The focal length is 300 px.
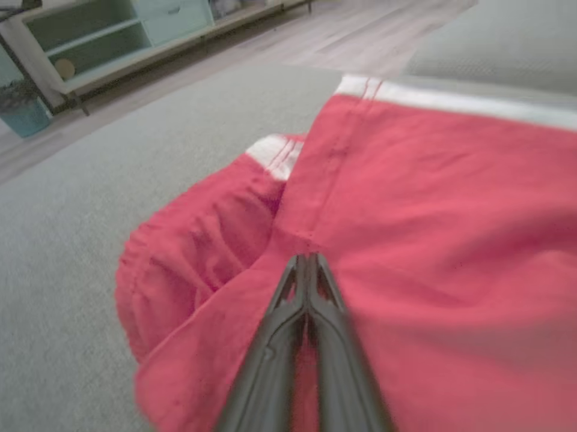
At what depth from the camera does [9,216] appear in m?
0.261

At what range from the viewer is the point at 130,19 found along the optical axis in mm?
1719

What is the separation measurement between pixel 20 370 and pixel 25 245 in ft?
0.366

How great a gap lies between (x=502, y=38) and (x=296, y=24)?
2.283m

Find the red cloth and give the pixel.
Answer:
(489, 210)

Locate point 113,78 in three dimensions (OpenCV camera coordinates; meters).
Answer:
(-1.038, -0.813, 1.850)

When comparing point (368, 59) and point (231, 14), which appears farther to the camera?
point (231, 14)

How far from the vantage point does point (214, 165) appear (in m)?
0.221

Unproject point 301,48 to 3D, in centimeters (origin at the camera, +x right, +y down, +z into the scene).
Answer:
(7.8, -98.0, 180.8)

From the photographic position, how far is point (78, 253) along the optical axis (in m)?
0.189

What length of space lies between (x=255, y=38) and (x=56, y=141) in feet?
4.796

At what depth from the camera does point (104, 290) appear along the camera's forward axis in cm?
15.8

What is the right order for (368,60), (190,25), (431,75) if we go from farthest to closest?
(190,25) > (368,60) > (431,75)

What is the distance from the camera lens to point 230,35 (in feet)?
8.135

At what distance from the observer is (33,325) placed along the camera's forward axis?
0.516 feet

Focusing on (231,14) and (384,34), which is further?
(231,14)

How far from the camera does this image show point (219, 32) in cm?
234.9

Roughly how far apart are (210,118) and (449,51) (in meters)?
0.354
